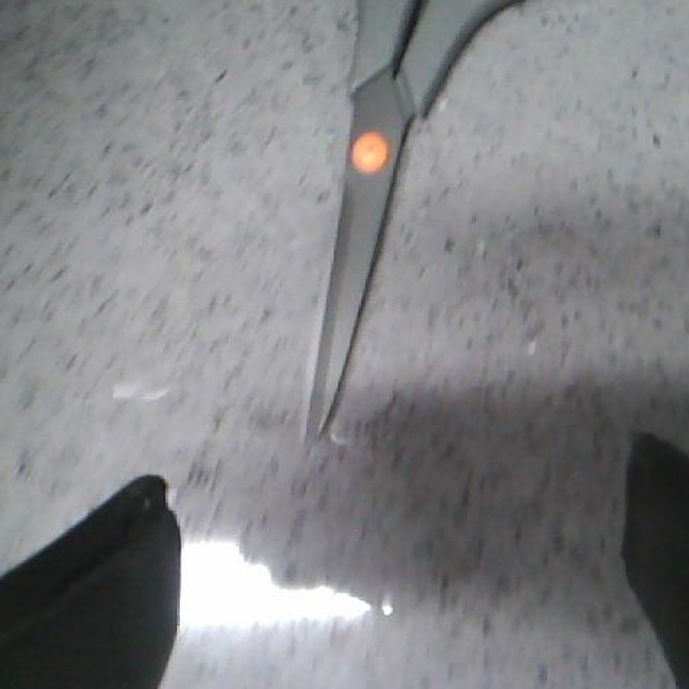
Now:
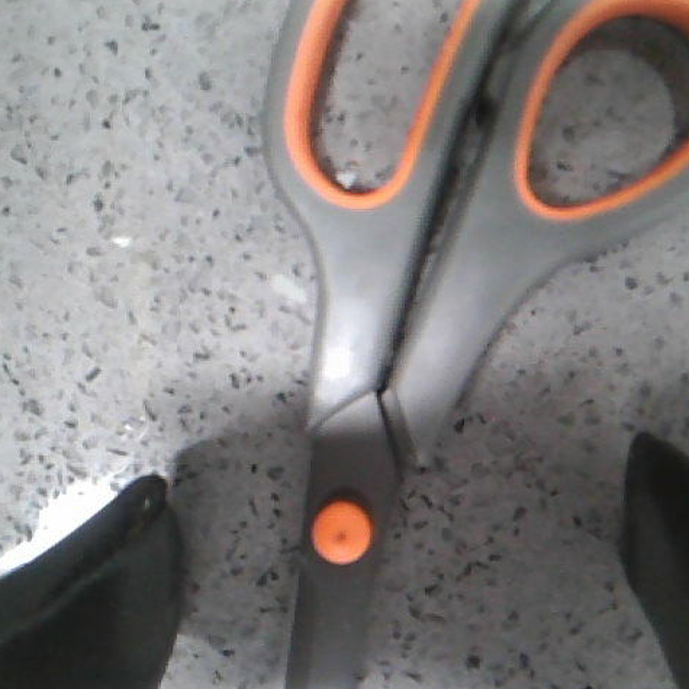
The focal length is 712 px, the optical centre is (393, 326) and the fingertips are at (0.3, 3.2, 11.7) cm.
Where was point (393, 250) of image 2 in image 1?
out of view
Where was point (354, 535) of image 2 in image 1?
[379, 151]
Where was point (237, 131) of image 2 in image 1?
out of view
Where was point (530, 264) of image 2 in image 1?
out of view
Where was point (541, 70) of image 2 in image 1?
out of view
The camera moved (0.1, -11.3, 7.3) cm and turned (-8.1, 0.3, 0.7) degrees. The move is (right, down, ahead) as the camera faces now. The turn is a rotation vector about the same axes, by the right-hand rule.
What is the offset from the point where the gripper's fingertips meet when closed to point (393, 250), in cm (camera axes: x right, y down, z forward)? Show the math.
Match in image 1: out of view, so can't triangulate
Depth by eye ≈ 12.1 cm
Right of the camera = (x − centre x) × depth ÷ focal length = (393 − 393) × 12.1 ÷ 712 = 0.0 cm
Down from the camera = (y − centre y) × depth ÷ focal length = (250 − 326) × 12.1 ÷ 712 = -1.3 cm
Offset = (right, down, depth) − fingertips = (0.0, -1.3, 12.1) − (0.3, 3.2, 11.7) = (-0.3, -4.5, 0.4) cm
Would closing now pinch that exact spot? no
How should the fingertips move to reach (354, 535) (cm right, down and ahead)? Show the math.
Match in image 1: (379, 151)
Lens distortion: small
Corrected for the turn = (379, 151) rotated by (8.1, -0.3, -0.7) degrees = (372, 40)
Shift in y = 40 − 535 = -495 px
Pixels from centre = 40 − 326 = -286 px
Depth = (focal length × move down − pixels from centre × move ahead) ÷ shift = (712 × (-11.3) − (-286) × 7.3) ÷ (-495) = (-8045.6 − (-2087.8)) ÷ (-495) = -5957.8 ÷ (-495) = 12.0 cm
Right of the camera = (x − centre x) × depth ÷ focal length = (354 − 393) × 12.0 ÷ 712 = -0.7 cm
Down from the camera = (y − centre y) × depth ÷ focal length = (535 − 326) × 12.0 ÷ 712 = 3.5 cm
Offset = (right, down, depth) − fingertips = (-0.7, 3.5, 12.0) − (0.3, 3.2, 11.7) = (-1.0, 0.3, 0.3) cm
Would closing now pinch that exact spot? yes
